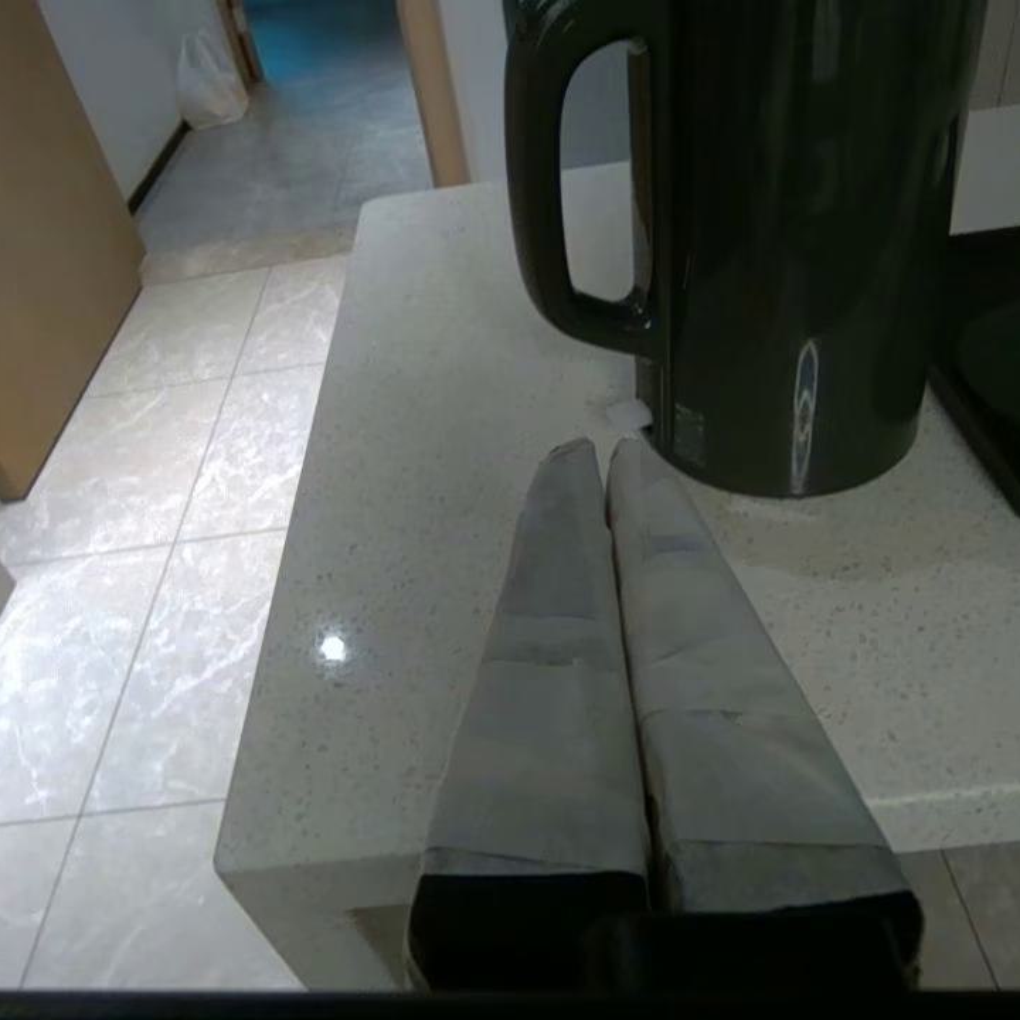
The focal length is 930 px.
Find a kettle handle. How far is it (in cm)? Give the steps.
Pixel: (619, 320)
Opposite edges: (507, 179), (667, 179)
Span in the image = 667 - 507 = 160 px
Physical span: about 7.0 cm
Depth = focal length * physical span / span in the image = 930 * 7.0 / 160 = 40.7 cm
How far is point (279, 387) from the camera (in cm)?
230.8
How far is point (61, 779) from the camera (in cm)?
147.7
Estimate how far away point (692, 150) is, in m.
0.373
